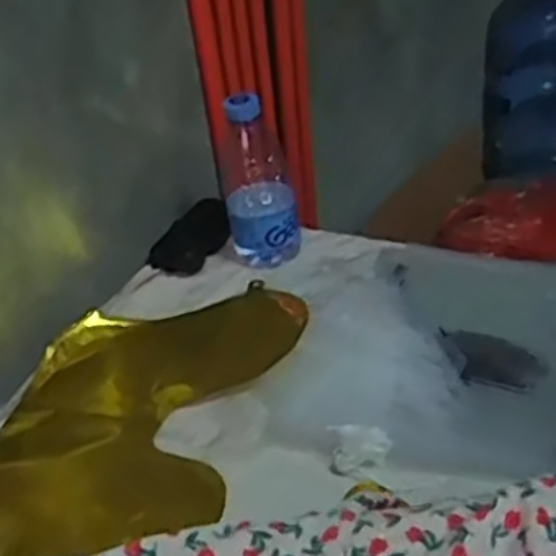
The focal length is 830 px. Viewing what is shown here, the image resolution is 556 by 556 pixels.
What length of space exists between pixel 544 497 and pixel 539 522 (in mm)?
12

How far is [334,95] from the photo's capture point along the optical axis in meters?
1.472

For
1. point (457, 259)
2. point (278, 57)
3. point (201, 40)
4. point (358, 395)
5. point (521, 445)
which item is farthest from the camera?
point (278, 57)

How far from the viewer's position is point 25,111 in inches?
25.53

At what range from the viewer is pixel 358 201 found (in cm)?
154.2

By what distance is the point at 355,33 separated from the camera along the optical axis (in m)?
1.431

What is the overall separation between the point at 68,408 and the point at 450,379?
30.1cm

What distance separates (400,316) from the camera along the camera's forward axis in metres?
0.655

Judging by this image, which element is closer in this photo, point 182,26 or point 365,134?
point 182,26

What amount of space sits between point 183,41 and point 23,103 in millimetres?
216

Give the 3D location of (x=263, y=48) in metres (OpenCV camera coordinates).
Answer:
(-0.015, -0.252, 0.912)

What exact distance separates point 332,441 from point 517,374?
14.5 centimetres

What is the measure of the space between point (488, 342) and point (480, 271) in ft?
0.371

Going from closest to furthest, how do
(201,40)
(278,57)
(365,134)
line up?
(201,40) → (278,57) → (365,134)

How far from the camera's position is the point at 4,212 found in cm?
64.8

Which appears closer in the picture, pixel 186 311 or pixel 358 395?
pixel 358 395

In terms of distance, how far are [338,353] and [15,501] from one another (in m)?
0.251

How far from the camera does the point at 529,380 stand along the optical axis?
60.1cm

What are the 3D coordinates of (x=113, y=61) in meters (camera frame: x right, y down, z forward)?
(-0.141, -0.186, 0.726)

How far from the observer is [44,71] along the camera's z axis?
0.658 m

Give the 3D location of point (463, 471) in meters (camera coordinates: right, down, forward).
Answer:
(0.124, 0.130, 0.556)

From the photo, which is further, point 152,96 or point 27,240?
point 152,96

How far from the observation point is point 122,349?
29.04 inches
